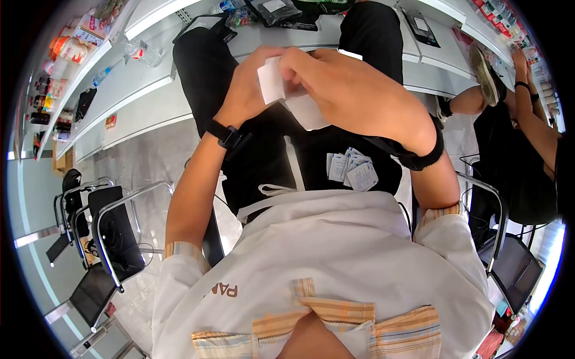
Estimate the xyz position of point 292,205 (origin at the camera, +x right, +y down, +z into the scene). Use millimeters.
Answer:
(5, 45, 299)

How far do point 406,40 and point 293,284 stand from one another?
0.869 meters

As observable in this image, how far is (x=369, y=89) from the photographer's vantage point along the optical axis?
129 millimetres

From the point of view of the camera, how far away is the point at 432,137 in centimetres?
13.4

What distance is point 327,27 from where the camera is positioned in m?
0.486

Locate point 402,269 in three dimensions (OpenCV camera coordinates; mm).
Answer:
(141, 114, 177)

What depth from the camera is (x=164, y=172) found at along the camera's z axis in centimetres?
102.3

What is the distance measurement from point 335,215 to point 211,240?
25.4cm

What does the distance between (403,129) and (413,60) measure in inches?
26.26

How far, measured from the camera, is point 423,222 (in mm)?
248

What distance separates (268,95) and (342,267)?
8.69 inches

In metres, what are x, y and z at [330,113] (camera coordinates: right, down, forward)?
(0.038, -0.059, 0.158)

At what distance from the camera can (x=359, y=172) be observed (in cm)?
31.9

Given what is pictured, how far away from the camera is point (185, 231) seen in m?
0.278

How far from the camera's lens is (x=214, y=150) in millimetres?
267

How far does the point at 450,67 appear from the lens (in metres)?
0.458
